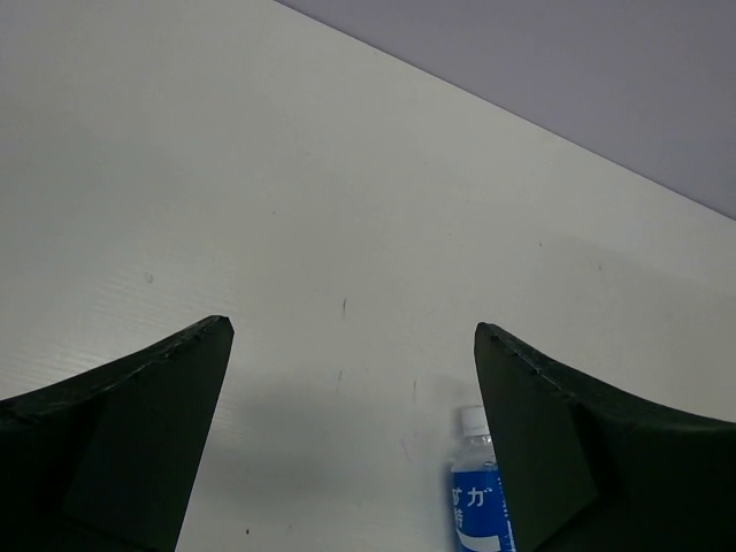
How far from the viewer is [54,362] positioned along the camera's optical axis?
0.273m

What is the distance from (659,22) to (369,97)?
251 millimetres

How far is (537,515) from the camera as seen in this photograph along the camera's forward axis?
9.4 centimetres

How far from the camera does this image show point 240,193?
0.348 meters

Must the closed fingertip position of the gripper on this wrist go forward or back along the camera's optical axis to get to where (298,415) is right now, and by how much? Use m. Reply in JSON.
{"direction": "forward", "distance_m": 0.171}

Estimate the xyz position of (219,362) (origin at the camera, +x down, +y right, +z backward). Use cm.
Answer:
(2.6, -4.7, -14.2)

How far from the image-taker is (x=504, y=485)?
117 millimetres

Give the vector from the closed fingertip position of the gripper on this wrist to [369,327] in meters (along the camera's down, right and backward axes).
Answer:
(0.021, 0.007, -0.210)

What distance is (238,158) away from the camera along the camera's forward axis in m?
0.355

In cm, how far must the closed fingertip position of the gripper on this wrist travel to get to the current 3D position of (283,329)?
19.3

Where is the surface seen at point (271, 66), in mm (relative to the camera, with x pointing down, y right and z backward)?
(-186, -83, -389)

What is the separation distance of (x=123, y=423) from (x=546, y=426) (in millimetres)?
83

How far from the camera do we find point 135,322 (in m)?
0.296

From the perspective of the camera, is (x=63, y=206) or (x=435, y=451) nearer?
(x=63, y=206)

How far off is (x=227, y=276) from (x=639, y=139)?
0.469 m

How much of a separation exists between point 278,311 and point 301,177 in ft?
0.374

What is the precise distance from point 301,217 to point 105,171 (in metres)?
0.142

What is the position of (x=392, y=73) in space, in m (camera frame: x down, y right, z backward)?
(-0.202, 0.024, -0.439)

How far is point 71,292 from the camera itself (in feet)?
0.940

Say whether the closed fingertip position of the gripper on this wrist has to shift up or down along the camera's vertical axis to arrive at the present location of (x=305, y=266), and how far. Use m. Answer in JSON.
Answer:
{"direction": "up", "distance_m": 0.028}

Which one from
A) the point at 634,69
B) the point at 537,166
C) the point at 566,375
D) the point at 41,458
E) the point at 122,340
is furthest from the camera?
the point at 537,166

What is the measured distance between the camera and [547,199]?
47.6cm

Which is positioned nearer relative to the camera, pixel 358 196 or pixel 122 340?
pixel 122 340

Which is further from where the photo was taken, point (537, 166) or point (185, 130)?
point (537, 166)

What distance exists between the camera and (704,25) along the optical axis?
0.372 metres

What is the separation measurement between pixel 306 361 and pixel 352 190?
151mm

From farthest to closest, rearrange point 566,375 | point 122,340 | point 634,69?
point 634,69
point 122,340
point 566,375
